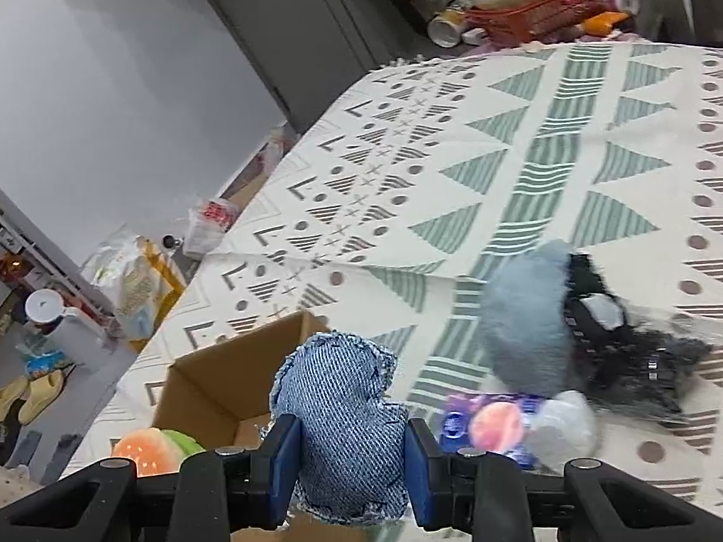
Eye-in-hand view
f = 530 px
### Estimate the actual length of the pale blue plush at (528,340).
9.0 cm

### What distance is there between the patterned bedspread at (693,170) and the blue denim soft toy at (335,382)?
40.8 cm

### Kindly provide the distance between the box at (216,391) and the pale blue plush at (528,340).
27.8 cm

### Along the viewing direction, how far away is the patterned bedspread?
38.3 cm

